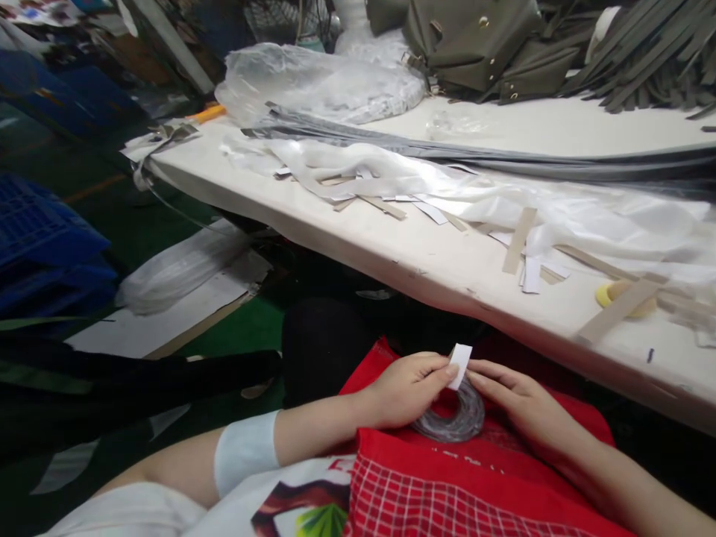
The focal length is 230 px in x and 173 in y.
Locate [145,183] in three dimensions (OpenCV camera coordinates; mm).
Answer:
(-629, -338, 800)

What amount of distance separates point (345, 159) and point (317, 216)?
0.535ft

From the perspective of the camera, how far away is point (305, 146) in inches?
21.79

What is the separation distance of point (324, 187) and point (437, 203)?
227mm

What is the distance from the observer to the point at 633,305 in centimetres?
24.4

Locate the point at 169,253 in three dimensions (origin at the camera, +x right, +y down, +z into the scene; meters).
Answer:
(-0.913, -0.098, 1.297)

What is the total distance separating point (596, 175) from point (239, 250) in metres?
1.501

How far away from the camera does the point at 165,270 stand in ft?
4.225

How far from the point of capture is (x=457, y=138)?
0.530 meters

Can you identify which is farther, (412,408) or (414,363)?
(414,363)

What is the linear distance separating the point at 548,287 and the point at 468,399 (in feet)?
0.719

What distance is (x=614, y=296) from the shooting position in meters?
0.256

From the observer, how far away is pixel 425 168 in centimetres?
44.0

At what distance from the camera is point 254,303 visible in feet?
4.033

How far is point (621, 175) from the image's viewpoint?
0.359 metres

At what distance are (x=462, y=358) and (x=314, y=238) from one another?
0.406m

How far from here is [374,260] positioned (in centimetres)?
41.8

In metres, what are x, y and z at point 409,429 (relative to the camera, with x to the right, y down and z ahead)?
(0.056, 0.230, 0.246)

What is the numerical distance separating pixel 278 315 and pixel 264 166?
846 millimetres
